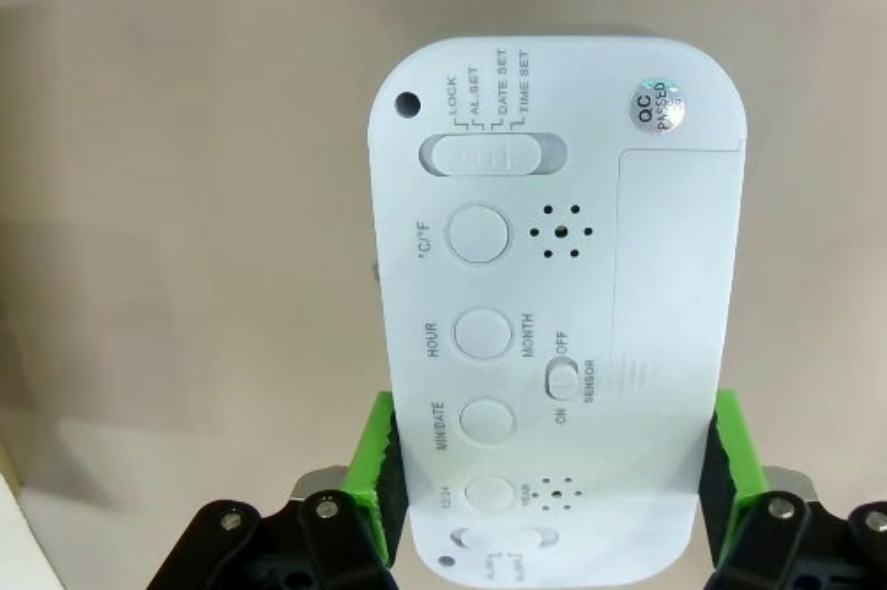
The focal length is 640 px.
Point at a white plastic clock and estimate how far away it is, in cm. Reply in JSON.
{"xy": [559, 173], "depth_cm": 10.5}
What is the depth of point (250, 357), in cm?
34.2
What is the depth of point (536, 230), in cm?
10.8
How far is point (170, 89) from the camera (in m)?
0.284
